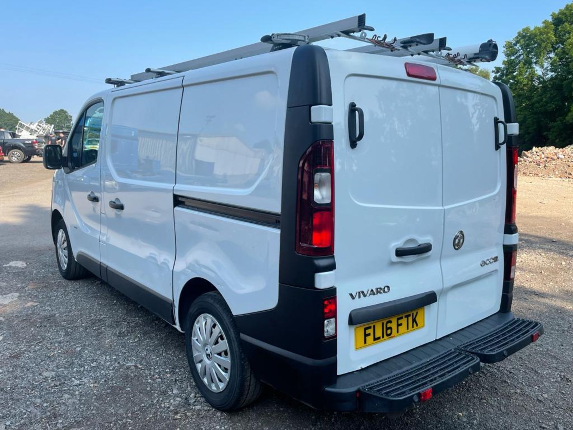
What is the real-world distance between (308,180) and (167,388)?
197 centimetres

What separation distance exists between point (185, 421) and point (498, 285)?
7.70 ft

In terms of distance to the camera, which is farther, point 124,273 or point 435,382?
point 124,273

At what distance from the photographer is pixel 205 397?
3135 mm

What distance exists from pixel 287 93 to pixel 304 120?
0.19m

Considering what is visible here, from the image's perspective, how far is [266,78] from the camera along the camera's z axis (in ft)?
8.43

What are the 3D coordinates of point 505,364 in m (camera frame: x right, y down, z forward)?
(1.71, 1.17, 3.72)

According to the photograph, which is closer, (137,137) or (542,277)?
(137,137)

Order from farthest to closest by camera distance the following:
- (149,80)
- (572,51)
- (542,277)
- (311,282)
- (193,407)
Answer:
(572,51), (542,277), (149,80), (193,407), (311,282)

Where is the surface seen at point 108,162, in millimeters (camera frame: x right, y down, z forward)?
(-1613, -476, 4332)

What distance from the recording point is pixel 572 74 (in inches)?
1512

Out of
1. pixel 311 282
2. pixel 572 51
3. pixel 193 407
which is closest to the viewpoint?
pixel 311 282

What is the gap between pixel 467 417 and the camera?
301 cm

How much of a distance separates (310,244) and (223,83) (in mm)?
1199

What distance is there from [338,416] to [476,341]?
3.27 feet

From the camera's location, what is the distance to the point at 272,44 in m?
2.92

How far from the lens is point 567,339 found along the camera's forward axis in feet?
13.7

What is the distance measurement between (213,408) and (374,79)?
226cm

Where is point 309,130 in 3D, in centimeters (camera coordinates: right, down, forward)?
(11, -41, 231)

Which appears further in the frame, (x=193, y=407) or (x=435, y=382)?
(x=193, y=407)

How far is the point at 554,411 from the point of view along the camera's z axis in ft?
10.1

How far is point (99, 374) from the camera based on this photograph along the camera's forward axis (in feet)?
11.7

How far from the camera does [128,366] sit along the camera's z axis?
3674 millimetres
